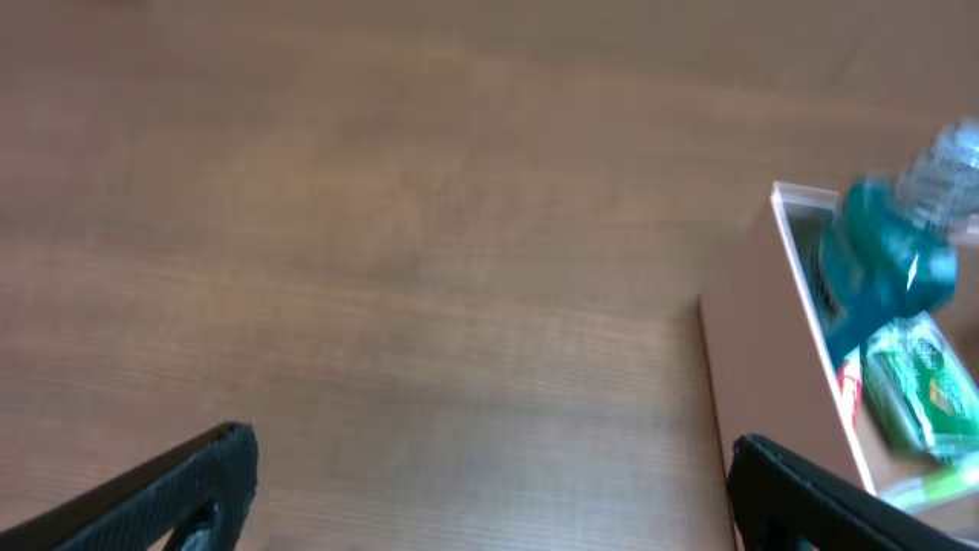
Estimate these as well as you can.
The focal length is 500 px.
lateral correction for the mouthwash bottle near (x=881, y=265):
right: 17.5 cm
the mouthwash bottle near (x=881, y=265) z distance from camera:
21.9 cm
